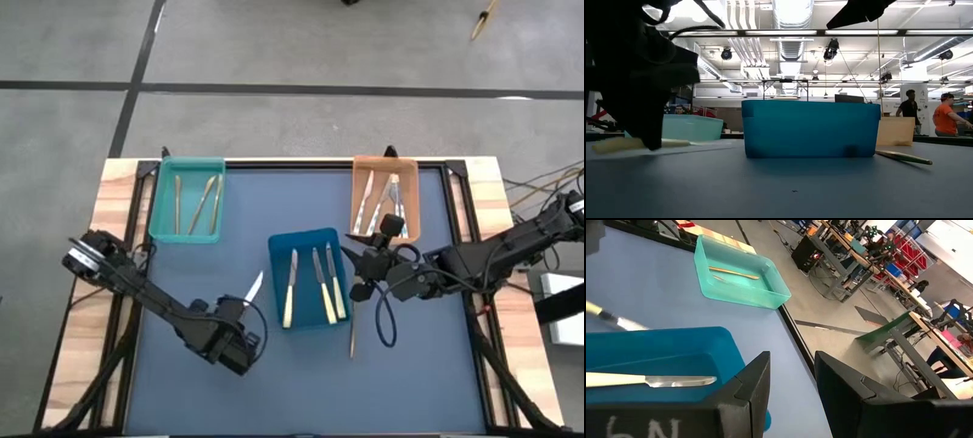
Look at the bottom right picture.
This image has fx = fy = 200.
Question: How far away is the blue tray located at (658,351) from the hand's fingertips in mm?
Answer: 291

